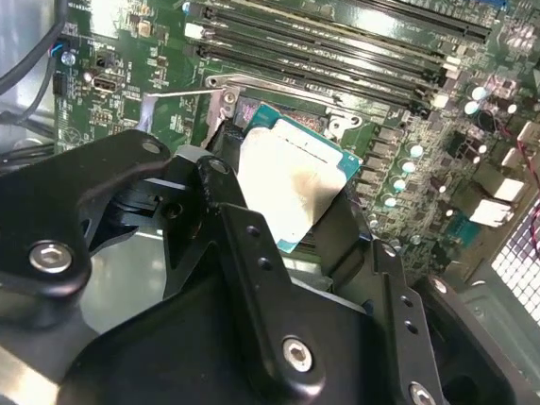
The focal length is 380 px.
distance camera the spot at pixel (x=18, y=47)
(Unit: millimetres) around 228 millimetres
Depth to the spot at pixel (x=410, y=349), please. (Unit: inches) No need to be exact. around 3 inches
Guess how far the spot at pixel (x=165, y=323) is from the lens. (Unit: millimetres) around 67 millimetres
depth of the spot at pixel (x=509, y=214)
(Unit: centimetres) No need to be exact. around 25 centimetres
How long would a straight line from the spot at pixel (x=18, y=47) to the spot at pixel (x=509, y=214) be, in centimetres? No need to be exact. around 34 centimetres
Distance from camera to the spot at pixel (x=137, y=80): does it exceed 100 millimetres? yep
